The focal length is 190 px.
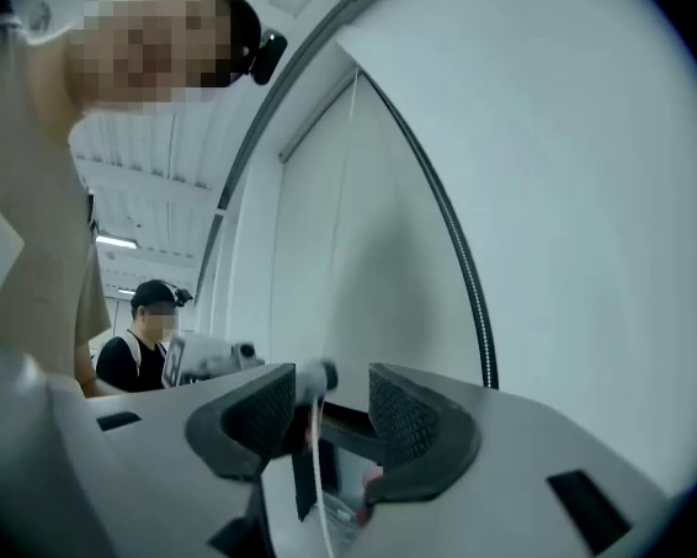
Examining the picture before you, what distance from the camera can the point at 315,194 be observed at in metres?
0.72

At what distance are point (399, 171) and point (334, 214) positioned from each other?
0.829 ft

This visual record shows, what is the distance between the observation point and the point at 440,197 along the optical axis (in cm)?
35.3

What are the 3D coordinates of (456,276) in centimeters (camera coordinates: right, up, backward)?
(19.4, 0.3, -31.4)

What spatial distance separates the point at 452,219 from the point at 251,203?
0.94 metres

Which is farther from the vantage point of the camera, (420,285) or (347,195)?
(347,195)

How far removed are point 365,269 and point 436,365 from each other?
0.27 metres

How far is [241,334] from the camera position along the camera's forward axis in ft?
2.18

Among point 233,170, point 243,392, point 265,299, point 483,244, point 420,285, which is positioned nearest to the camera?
point 243,392

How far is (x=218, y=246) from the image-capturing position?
218.5 centimetres

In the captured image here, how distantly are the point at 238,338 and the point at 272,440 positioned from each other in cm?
71.4

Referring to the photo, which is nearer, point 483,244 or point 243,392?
point 243,392

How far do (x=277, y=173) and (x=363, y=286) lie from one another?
1.05 m

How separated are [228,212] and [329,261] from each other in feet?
5.66

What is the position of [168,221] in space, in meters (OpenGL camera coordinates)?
(-2.439, 0.783, -1.791)

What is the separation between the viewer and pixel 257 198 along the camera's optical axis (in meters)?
0.90

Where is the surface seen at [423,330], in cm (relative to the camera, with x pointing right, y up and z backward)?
(14.2, -9.8, -33.9)

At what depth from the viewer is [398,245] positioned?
41.0 centimetres

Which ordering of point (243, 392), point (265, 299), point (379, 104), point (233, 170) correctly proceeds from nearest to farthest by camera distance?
point (243, 392)
point (379, 104)
point (265, 299)
point (233, 170)

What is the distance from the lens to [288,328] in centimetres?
68.1

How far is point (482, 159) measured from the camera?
292 millimetres

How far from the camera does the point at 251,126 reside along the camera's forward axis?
94.7 cm

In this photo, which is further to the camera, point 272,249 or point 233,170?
point 233,170
